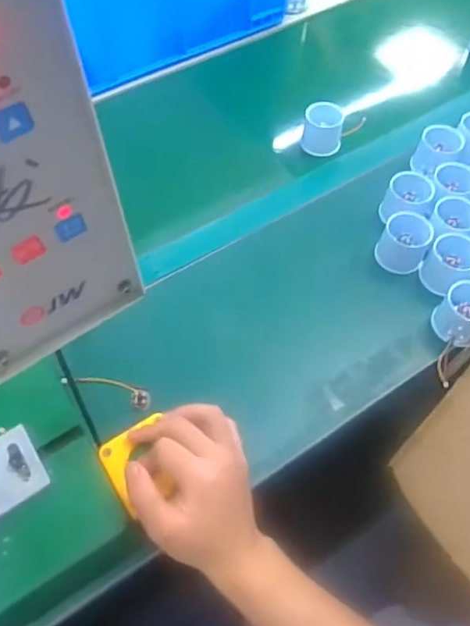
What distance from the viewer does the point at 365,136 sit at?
0.829 m

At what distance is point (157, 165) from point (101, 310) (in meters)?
0.594

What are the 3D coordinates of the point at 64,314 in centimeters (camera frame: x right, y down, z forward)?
(-7.9, 0.1, 26.0)

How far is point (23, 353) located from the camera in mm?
261

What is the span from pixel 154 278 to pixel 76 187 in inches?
17.71

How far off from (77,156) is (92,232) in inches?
1.56

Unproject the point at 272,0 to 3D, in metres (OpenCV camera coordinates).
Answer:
(0.062, -0.519, 0.908)

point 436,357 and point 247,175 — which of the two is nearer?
point 436,357

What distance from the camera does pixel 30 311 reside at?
0.247 meters

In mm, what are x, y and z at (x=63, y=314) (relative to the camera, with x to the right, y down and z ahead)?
(-79, 0, 260)

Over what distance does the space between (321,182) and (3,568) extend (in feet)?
1.901

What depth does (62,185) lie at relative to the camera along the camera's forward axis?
206 mm

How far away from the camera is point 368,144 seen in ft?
2.667

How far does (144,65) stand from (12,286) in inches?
29.13

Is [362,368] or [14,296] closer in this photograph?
[14,296]

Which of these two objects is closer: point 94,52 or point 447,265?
point 447,265

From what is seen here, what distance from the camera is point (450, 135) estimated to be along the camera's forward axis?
2.402 ft

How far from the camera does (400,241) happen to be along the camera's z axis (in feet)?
2.175

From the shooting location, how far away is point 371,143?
81.5 centimetres

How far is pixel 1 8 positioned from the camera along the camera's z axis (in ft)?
0.479

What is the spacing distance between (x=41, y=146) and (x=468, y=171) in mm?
630

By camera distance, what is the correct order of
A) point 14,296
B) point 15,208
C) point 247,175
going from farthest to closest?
point 247,175 > point 14,296 > point 15,208

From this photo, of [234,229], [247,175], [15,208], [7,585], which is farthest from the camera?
[247,175]
